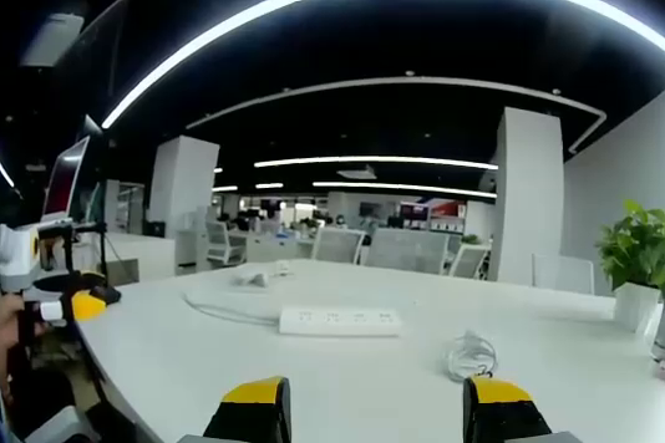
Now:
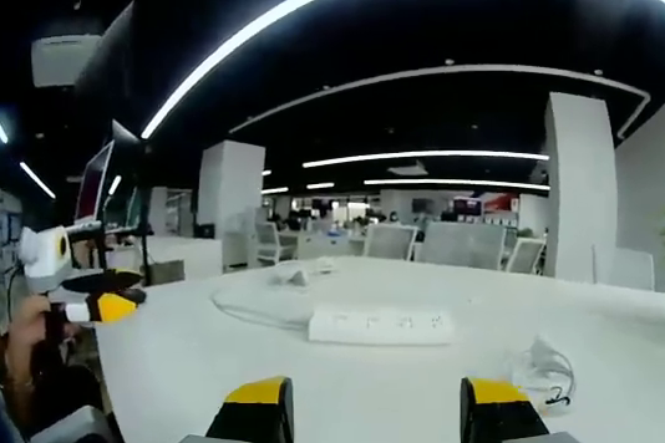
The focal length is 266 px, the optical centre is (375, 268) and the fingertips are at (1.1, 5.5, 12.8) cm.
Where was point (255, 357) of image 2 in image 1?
[231, 352]
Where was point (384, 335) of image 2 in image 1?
[344, 329]
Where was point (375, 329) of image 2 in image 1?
[336, 324]
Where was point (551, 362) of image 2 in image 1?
[478, 347]
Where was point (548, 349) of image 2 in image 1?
[477, 337]
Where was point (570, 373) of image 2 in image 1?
[493, 355]
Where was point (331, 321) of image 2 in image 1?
[299, 318]
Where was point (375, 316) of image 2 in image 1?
[337, 313]
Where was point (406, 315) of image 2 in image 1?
[361, 313]
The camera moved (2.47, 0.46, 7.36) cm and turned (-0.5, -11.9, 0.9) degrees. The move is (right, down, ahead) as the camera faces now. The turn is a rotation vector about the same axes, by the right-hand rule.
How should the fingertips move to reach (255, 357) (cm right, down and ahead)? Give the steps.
Match in image 1: (231, 352)
Lens distortion: too large to triangulate
Estimated depth: about 28.5 cm
Right of the camera: about -14.5 cm
Down from the camera: about 10.8 cm
From the fingertips = (right, down, depth) - fingertips = (-14.5, 10.8, 28.5) - (1.1, 5.5, 12.8) = (-15.6, 5.3, 15.7) cm
Between the fingers? no
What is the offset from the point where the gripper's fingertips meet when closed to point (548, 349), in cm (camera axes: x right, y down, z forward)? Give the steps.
Match in image 1: (477, 337)
Lens distortion: too large to triangulate
Estimated depth: about 24.9 cm
Right of the camera: about 19.9 cm
Down from the camera: about 9.3 cm
From the fingertips = (right, down, depth) - fingertips = (19.9, 9.3, 24.9) - (1.1, 5.5, 12.8) = (18.8, 3.8, 12.1) cm
Between the fingers? no
